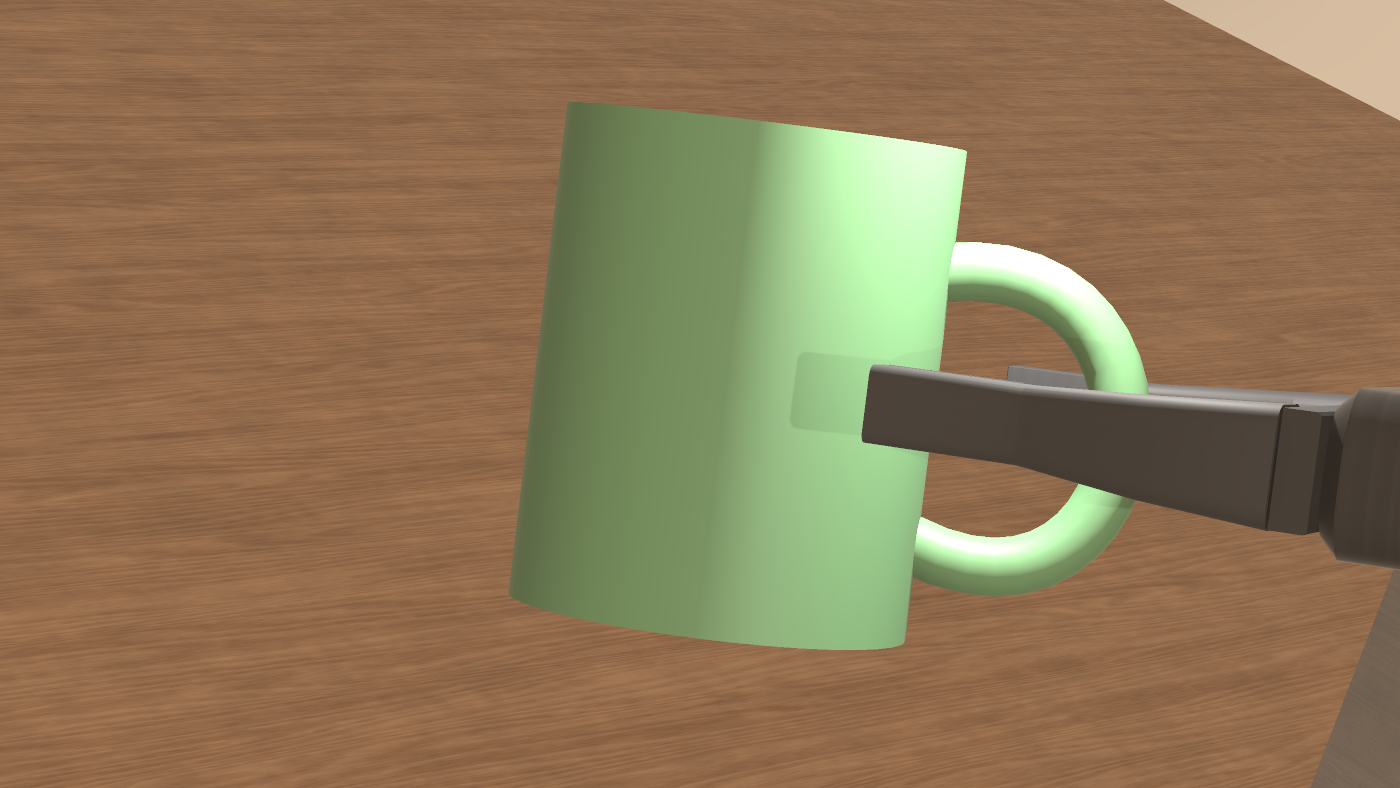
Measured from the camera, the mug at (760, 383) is 1.8 ft away.
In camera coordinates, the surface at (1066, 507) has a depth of 1.9 ft.
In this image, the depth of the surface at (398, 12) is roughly 14.4 ft.
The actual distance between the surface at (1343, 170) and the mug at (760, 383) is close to 14.7 ft.
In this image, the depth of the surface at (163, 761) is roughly 8.3 ft.
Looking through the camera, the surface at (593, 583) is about 1.9 ft away.
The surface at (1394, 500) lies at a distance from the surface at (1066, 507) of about 0.3 ft.
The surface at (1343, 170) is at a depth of 16.2 ft.
